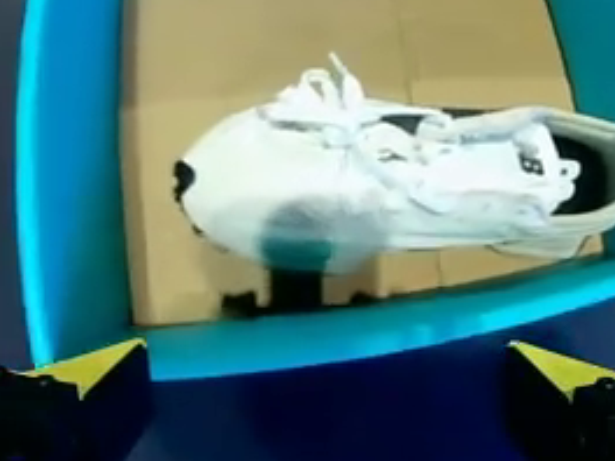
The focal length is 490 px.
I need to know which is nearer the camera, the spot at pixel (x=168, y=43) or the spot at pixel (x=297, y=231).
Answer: The spot at pixel (x=297, y=231).
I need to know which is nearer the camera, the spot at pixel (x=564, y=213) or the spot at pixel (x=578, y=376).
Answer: The spot at pixel (x=578, y=376).
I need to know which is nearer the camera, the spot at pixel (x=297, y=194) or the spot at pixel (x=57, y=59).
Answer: The spot at pixel (x=57, y=59).
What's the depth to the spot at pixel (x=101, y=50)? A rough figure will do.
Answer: 27 centimeters.
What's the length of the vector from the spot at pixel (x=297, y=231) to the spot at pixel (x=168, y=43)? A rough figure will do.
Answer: 17 centimeters.
